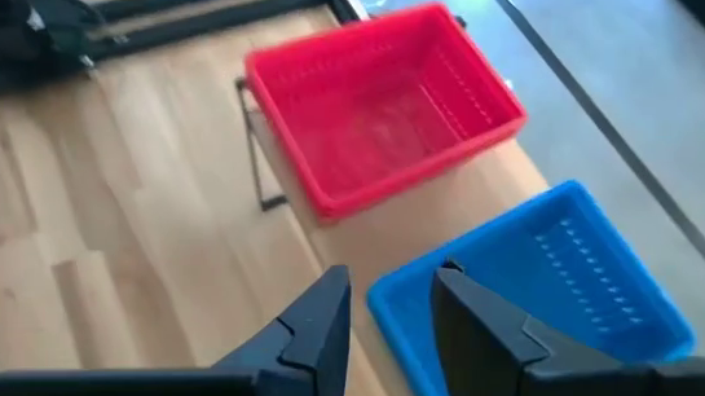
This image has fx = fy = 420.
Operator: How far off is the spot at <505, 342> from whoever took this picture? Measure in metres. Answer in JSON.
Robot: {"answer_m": 0.066}
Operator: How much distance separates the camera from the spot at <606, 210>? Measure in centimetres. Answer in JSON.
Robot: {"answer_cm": 156.7}
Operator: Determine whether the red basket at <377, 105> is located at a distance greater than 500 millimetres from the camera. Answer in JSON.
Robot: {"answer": false}
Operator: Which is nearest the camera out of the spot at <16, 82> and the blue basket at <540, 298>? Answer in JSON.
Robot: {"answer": "blue basket at <540, 298>"}
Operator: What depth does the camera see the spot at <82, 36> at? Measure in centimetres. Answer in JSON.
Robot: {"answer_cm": 46.4}
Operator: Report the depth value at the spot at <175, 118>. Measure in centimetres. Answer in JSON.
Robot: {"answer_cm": 47.4}
